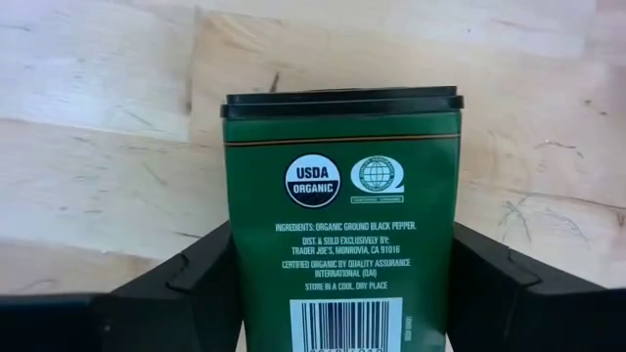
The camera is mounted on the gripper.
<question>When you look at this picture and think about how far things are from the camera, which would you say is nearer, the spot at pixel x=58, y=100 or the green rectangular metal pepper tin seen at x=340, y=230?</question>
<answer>green rectangular metal pepper tin seen at x=340, y=230</answer>
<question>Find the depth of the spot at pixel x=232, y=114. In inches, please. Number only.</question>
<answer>2.9</answer>
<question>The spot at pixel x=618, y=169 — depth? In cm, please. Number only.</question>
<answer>10.6</answer>
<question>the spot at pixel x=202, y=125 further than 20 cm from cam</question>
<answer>No.</answer>
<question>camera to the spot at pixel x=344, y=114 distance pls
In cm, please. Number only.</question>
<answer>7.2</answer>
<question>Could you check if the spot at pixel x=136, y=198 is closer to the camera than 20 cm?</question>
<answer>Yes.</answer>
